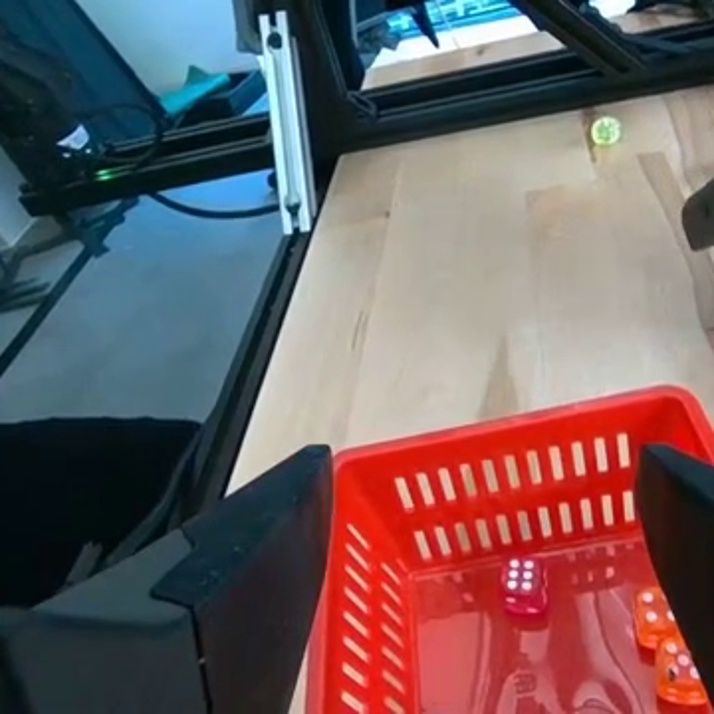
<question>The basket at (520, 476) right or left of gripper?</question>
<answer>Right</answer>
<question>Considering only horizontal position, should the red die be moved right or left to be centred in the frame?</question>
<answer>Left</answer>
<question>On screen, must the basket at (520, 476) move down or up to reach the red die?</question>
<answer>Down</answer>
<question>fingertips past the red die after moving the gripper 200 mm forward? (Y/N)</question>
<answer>Y</answer>
